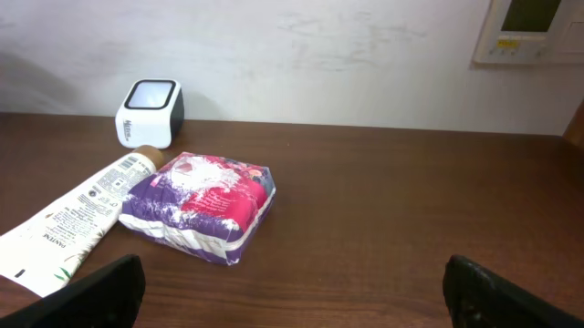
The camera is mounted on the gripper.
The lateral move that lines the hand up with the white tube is 22.6 centimeters left.
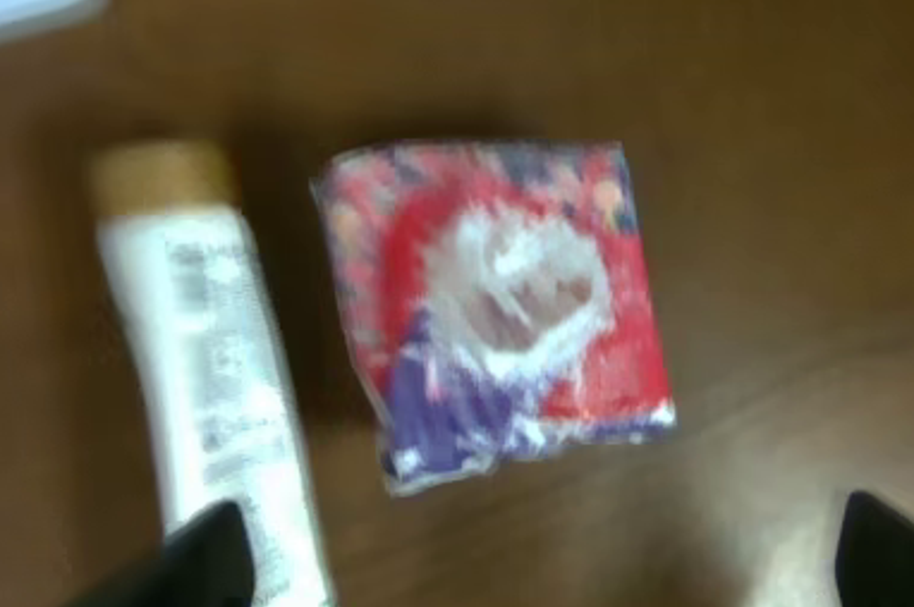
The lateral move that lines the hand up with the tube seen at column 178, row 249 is 13.5 centimeters left.
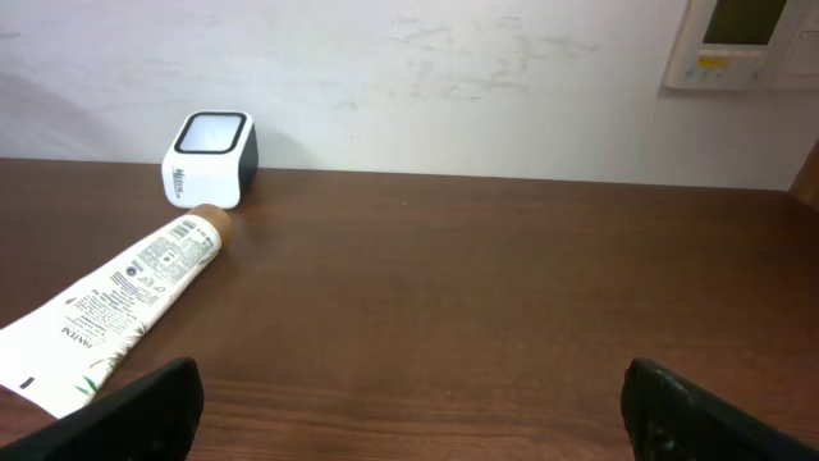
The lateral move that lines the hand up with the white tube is 22.5 centimeters left.
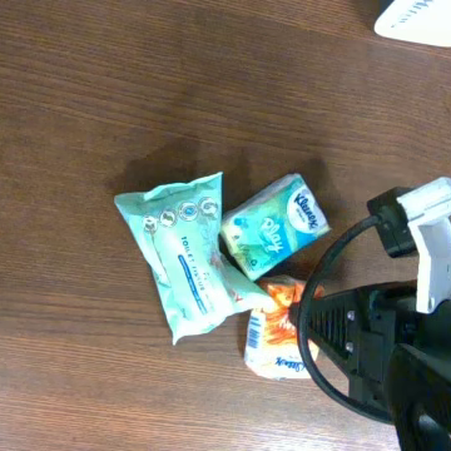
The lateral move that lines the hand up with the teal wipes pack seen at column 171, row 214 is 1.2 centimeters left.
